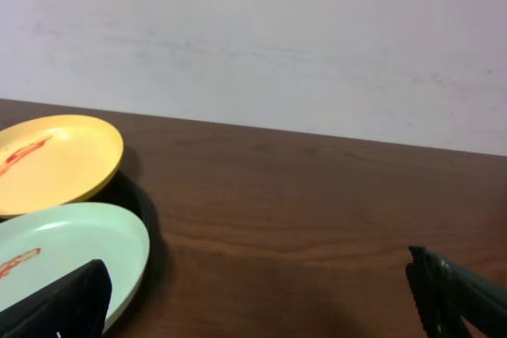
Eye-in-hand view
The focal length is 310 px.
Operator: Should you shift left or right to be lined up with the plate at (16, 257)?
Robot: Left
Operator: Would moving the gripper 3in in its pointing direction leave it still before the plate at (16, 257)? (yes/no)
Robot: Yes
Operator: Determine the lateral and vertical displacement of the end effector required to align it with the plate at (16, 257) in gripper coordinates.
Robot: Left by 8.5in, down by 4.7in
